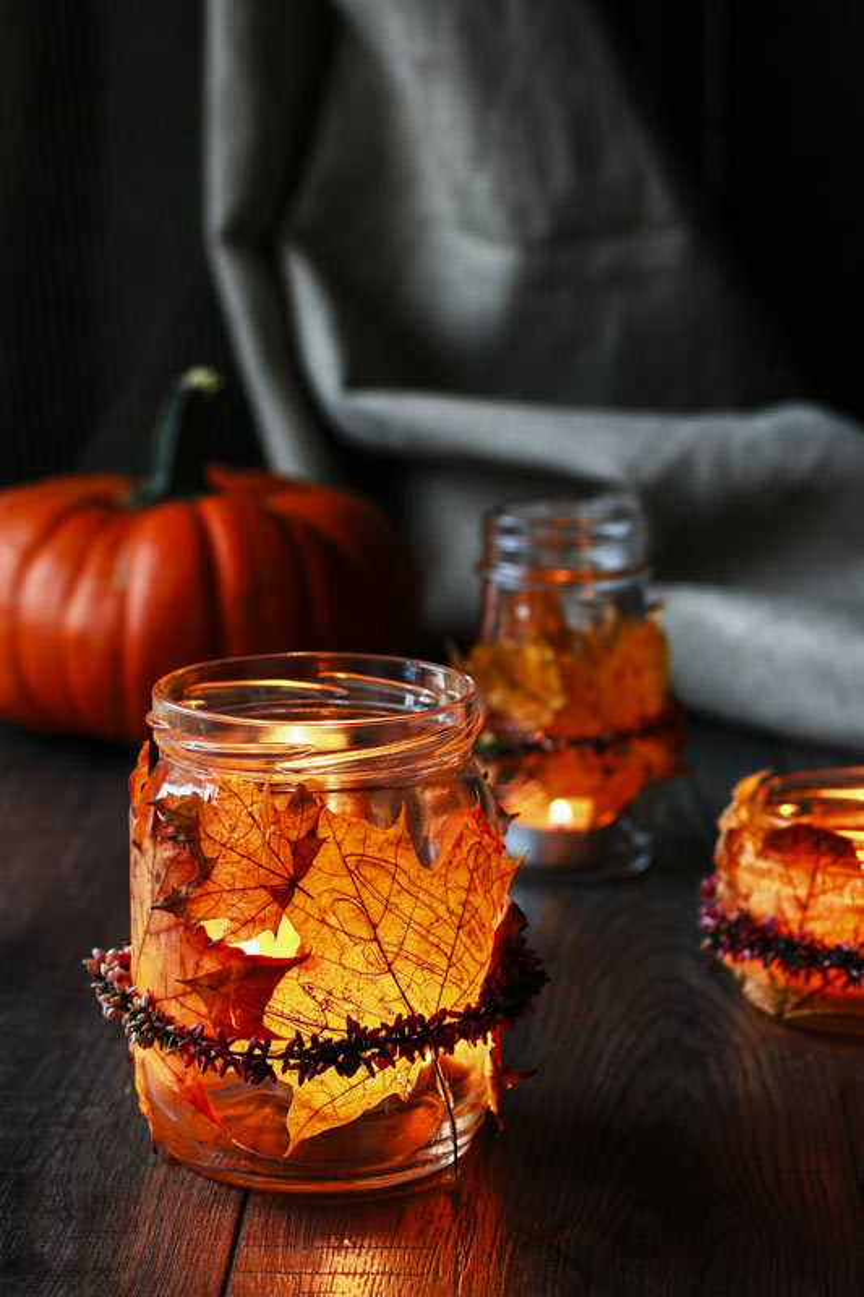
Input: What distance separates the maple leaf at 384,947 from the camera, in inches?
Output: 20.5 in.
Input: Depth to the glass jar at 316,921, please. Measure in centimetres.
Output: 51.7 cm.
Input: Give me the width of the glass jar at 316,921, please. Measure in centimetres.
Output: 8.8 cm.
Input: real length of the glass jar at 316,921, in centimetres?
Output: 12.6 cm.
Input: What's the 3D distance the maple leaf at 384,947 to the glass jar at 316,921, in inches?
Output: 0.7 in.
